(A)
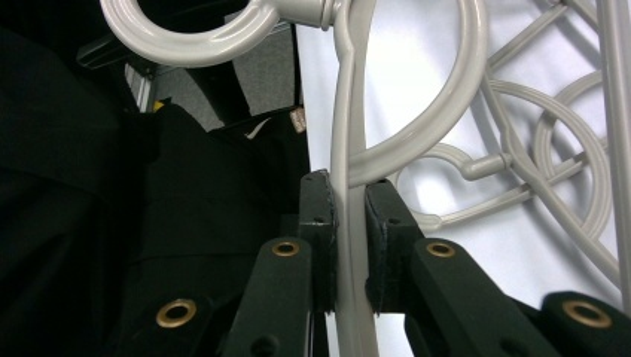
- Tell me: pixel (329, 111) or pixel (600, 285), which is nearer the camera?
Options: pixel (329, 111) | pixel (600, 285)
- pixel (600, 285)
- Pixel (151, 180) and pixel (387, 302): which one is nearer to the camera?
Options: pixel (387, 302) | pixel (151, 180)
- pixel (387, 302)
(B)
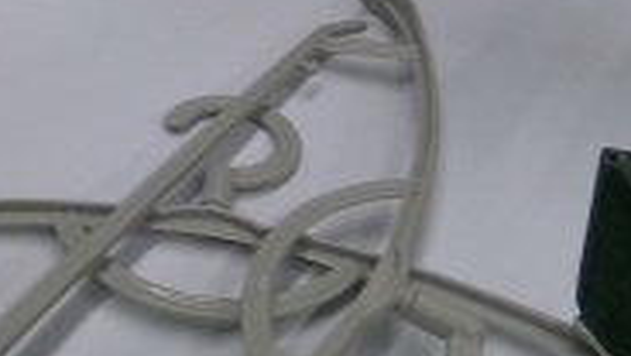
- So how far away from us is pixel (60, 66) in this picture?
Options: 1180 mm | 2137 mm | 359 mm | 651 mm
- 359 mm
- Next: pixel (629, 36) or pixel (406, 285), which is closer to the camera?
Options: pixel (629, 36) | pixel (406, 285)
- pixel (406, 285)
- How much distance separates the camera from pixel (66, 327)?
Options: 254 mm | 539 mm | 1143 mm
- 254 mm
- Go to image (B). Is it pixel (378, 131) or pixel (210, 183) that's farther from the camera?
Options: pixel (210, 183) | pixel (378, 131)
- pixel (378, 131)
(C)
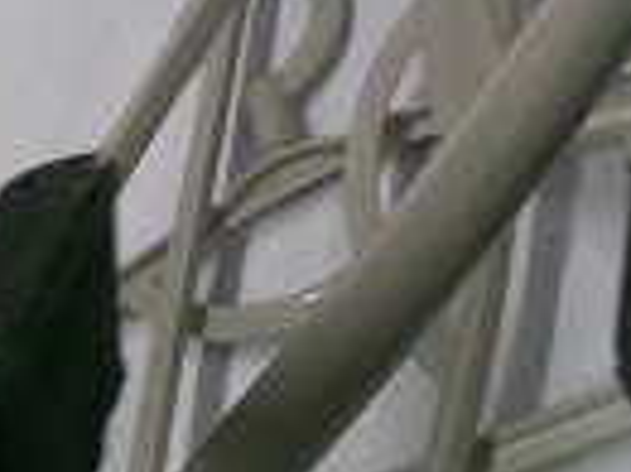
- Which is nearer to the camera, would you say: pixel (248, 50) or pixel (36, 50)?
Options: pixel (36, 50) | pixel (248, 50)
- pixel (248, 50)
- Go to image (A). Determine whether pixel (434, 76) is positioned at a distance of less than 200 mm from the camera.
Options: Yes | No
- No
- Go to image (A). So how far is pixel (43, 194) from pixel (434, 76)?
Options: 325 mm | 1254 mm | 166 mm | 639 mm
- 325 mm
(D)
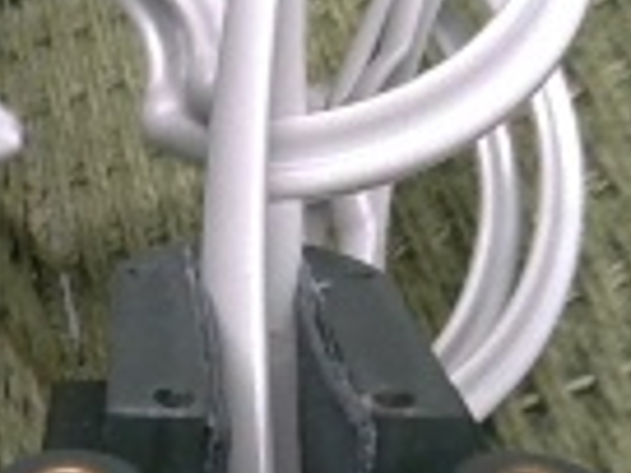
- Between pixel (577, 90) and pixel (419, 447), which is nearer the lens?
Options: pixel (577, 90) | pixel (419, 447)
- pixel (419, 447)
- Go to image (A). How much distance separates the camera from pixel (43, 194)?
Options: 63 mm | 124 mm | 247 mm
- 247 mm
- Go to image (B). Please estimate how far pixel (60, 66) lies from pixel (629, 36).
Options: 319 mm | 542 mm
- 319 mm
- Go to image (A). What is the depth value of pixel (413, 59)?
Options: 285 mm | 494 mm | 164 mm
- 285 mm
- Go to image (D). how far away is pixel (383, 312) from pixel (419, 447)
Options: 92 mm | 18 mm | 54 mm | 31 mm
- 18 mm
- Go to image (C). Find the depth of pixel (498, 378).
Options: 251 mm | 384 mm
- 251 mm
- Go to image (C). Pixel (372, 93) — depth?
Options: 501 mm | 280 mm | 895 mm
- 280 mm
